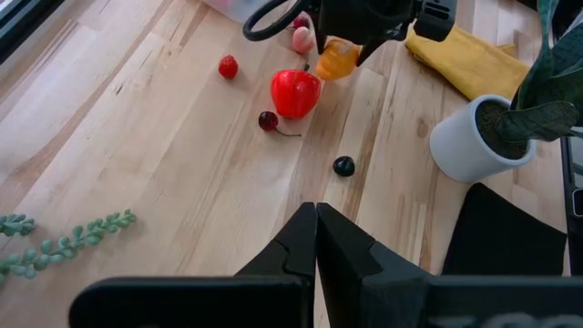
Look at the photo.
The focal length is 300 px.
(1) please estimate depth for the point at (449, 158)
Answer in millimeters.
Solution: Approximately 379 millimeters.
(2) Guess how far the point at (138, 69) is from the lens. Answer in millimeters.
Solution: Approximately 333 millimeters.
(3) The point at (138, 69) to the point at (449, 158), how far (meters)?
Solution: Approximately 0.394 meters.
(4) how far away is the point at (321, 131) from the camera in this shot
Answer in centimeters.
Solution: Approximately 36.9 centimeters.
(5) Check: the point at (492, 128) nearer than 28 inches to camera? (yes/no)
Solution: Yes.
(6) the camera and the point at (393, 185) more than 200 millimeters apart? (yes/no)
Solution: Yes.
